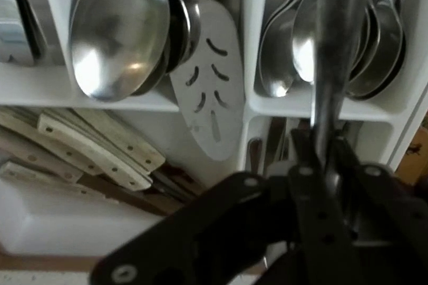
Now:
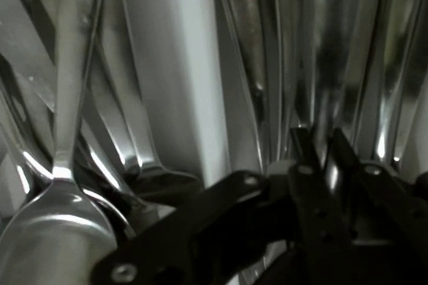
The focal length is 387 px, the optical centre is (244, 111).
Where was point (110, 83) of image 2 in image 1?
out of view
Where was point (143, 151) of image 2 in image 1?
out of view
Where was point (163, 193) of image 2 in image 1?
out of view
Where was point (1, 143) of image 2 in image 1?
out of view
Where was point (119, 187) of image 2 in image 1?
out of view
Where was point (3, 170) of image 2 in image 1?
out of view
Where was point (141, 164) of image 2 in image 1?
out of view
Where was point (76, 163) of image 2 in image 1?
out of view
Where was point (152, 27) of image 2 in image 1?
out of view
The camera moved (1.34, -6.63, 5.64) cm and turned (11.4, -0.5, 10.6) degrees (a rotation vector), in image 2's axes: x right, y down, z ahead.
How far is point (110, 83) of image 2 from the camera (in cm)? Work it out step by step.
Same point in image 1: out of view, so can't triangulate
Estimated depth: about 16.7 cm
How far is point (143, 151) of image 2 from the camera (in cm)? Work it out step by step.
Same point in image 1: out of view, so can't triangulate
Estimated depth: about 18.3 cm
